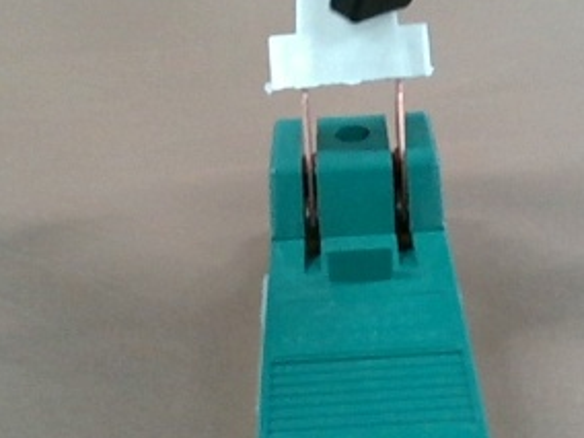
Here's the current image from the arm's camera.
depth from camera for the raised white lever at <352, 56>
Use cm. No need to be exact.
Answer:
I'd estimate 20 centimeters.
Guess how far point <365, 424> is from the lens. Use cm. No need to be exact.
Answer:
About 14 centimeters.
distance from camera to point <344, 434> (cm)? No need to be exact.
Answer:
Roughly 14 centimeters from the viewpoint.
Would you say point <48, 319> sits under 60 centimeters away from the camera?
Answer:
yes
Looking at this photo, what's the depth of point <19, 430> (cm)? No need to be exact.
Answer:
19 centimeters.
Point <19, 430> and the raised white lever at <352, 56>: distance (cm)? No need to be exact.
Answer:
Close to 12 centimeters.
